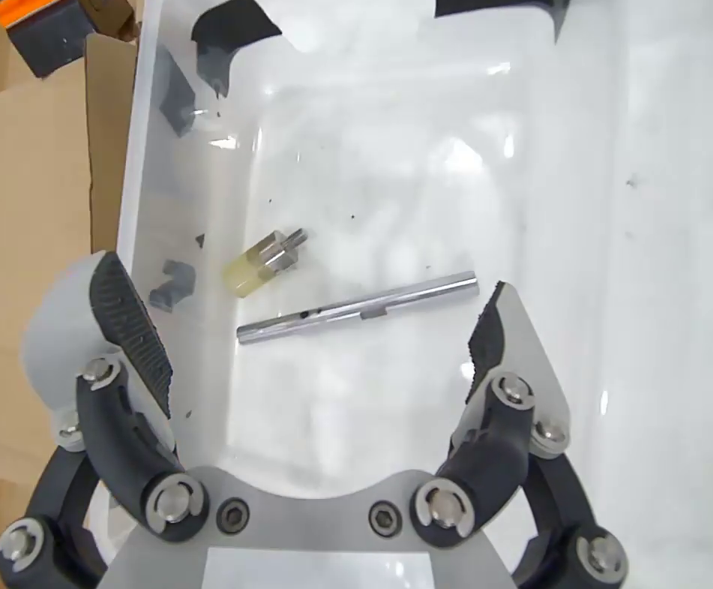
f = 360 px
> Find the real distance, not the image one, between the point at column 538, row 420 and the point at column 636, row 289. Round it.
About 15cm.
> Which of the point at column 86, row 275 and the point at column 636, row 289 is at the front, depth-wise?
The point at column 86, row 275.
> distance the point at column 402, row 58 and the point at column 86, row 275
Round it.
About 22cm.
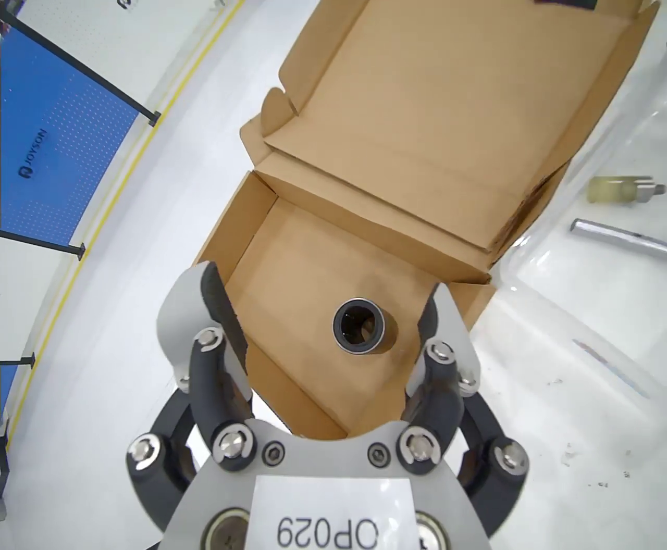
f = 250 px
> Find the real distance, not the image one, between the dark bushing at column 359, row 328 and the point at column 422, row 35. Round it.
About 35cm.
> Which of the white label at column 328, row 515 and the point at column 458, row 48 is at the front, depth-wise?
The white label at column 328, row 515.
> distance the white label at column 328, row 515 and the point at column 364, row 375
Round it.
About 24cm.
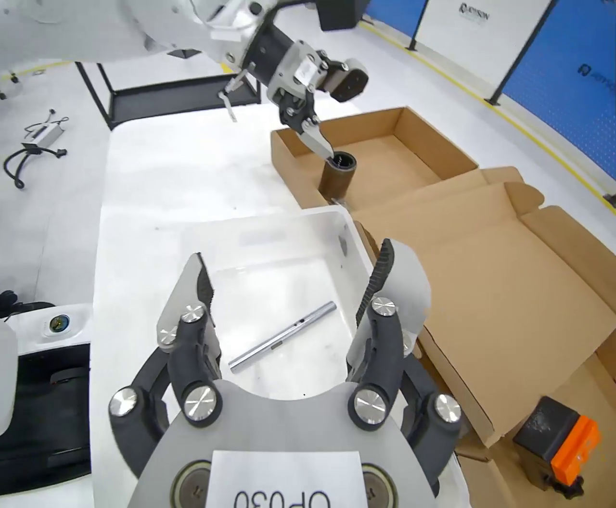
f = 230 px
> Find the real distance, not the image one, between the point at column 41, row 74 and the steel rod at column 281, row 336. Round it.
About 390cm.
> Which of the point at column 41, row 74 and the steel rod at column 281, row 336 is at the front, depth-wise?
The steel rod at column 281, row 336.
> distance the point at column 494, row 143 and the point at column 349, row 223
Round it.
About 227cm.
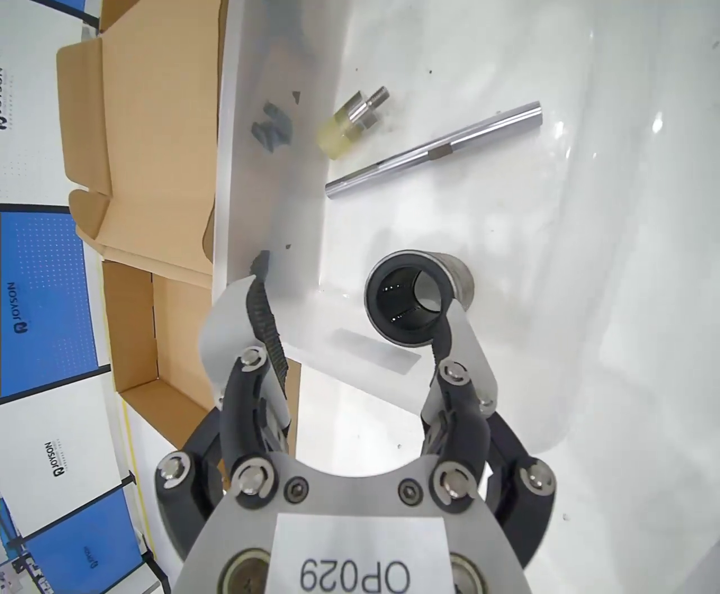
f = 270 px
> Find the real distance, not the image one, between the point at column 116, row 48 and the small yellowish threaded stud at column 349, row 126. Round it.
About 33cm.
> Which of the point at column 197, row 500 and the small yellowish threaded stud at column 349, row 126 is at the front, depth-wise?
The point at column 197, row 500.
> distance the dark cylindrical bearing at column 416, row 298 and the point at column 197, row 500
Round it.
About 17cm.
